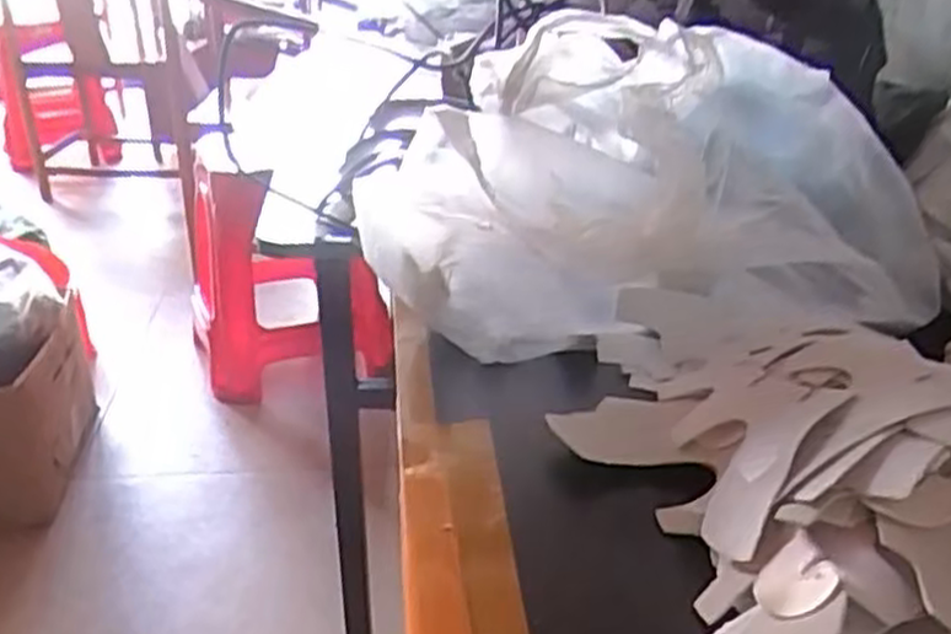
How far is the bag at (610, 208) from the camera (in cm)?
52.6
